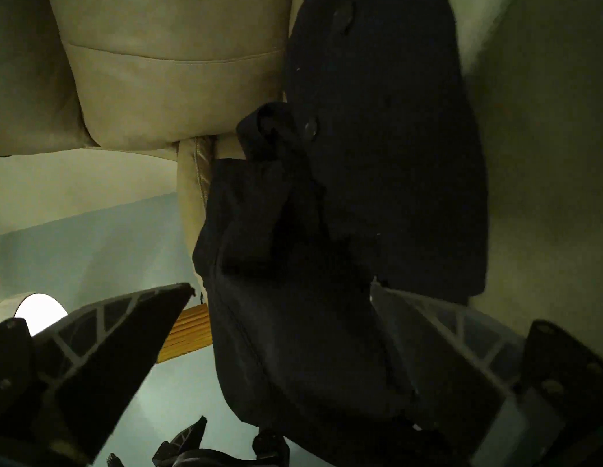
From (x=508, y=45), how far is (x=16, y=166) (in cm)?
150.6

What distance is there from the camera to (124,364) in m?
0.07

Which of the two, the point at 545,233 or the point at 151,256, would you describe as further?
the point at 151,256

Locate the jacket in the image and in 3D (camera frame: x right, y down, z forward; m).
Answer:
[371,132], at (0.047, -0.067, 0.185)

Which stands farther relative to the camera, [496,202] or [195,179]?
[195,179]

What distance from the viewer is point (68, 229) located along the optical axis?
1.23 m

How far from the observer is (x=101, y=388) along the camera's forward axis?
2.51 inches

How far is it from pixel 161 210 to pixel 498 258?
1498 mm

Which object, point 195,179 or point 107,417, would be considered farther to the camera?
point 195,179

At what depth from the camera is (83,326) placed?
0.222 feet

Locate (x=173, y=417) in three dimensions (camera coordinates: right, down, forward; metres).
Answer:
(-0.454, 0.678, 0.940)

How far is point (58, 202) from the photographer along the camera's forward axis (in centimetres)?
115.7

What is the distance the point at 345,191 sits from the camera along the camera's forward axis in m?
0.22

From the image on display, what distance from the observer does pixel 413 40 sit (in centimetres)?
14.9

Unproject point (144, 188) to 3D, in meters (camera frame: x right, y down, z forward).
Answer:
(-0.800, -0.226, 1.343)

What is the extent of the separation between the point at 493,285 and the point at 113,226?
5.038ft

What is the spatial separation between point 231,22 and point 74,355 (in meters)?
0.40

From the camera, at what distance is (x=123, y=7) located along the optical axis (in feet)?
0.88
